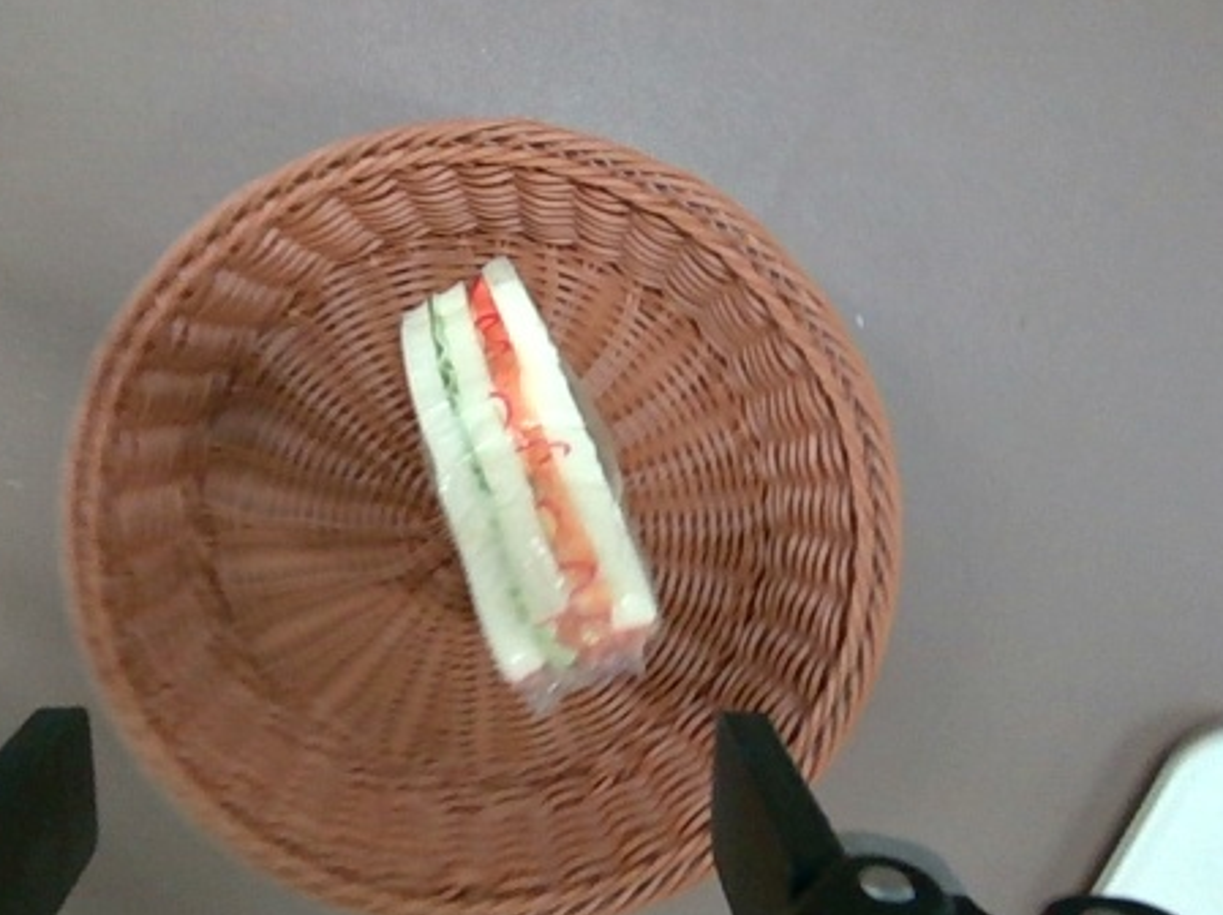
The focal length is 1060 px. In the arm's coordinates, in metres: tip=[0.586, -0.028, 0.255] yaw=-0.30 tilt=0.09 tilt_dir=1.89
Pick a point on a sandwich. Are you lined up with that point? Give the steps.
Sandwich: pixel (521, 488)
Going straight down, the gripper lands at: (471, 517)
Error right in the picture: about 0.014 m
Error up in the picture: about 0.008 m
Picture right, in the arm's axes = (cos(yaw), sin(yaw)) = (cos(-0.30), sin(-0.30)) = (0.955, -0.296)
Picture up, in the arm's axes = (-sin(yaw), cos(yaw)) = (0.296, 0.955)
Move = error right * picture right + error up * picture up = 0.014 * (0.955, -0.296) + 0.008 * (0.296, 0.955) = (0.016, 0.003) m
New position = tip + move = (0.586, -0.028) + (0.016, 0.003) = (0.602, -0.025) m
Distance to move = sqrt(0.016^2 + 0.003^2) = 0.016 m
Lined up (within 0.02 m)? 0.016 < 0.02, so yes
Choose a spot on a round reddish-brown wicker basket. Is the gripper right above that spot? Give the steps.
Round reddish-brown wicker basket: pixel (213, 540)
Going straight down, the gripper lands at: (471, 517)
Error right in the picture: about -0.108 m
Error up in the picture: about -0.030 m
Picture right, in the arm's axes = (cos(yaw), sin(yaw)) = (cos(-0.30), sin(-0.30)) = (0.955, -0.296)
Picture up, in the arm's axes = (-sin(yaw), cos(yaw)) = (0.296, 0.955)
Move = error right * picture right + error up * picture up = -0.108 * (0.955, -0.296) + (-0.030) * (0.296, 0.955) = (-0.112, 0.003) m
New position = tip + move = (0.586, -0.028) + (-0.112, 0.003) = (0.474, -0.025) m
Distance to move = sqrt((-0.112)^2 + 0.003^2) = 0.112 m
Lined up (within 0.02 m)? 0.112 >= 0.02, so no
